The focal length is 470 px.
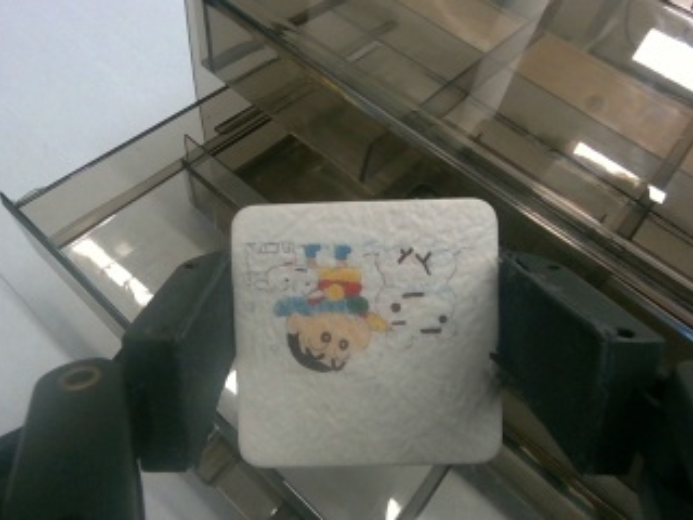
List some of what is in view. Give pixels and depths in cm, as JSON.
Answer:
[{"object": "small card", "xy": [364, 330], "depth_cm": 8.6}]

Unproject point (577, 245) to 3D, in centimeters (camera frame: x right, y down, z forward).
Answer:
(5.2, -0.3, 11.0)

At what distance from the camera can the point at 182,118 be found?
0.173 metres

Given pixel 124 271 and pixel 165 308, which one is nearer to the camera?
pixel 165 308

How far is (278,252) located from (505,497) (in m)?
0.150

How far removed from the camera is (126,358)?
65 millimetres

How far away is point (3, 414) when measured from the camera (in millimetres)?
165

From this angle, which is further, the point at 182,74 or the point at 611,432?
the point at 182,74

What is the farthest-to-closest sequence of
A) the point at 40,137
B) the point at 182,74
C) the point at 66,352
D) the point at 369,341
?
the point at 182,74 > the point at 40,137 > the point at 66,352 > the point at 369,341

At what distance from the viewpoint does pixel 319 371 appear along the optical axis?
85 millimetres

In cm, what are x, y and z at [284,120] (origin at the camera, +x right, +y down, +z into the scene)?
(-2.1, -4.7, 15.6)

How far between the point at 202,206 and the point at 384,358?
15.5cm

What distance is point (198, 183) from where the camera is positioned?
0.198 metres

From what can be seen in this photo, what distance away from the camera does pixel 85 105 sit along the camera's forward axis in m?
0.247

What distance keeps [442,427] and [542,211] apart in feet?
0.189

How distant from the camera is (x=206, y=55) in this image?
0.537ft

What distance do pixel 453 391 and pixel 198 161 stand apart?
14.7cm

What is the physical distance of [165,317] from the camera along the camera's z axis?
0.070 metres
